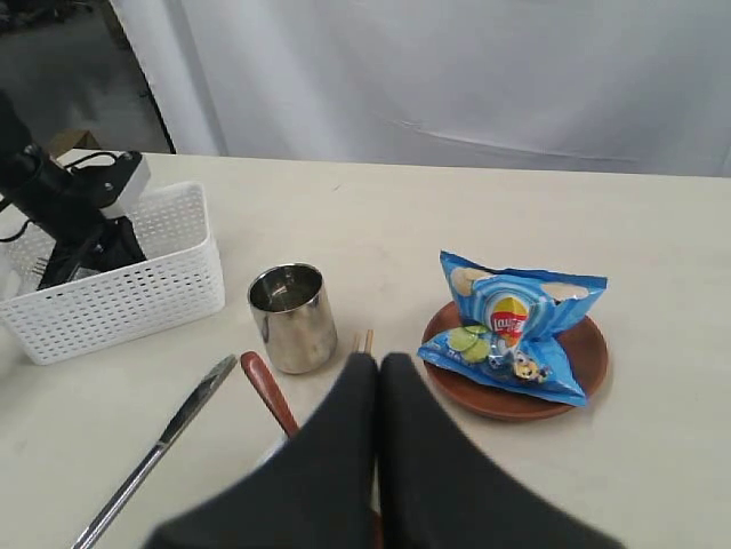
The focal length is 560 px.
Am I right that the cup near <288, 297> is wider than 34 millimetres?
Yes

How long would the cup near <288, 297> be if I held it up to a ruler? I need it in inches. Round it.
4 inches

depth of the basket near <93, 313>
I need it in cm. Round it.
56 centimetres

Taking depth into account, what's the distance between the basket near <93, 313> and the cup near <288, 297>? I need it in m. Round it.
0.20 metres

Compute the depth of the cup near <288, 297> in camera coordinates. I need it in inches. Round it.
21 inches

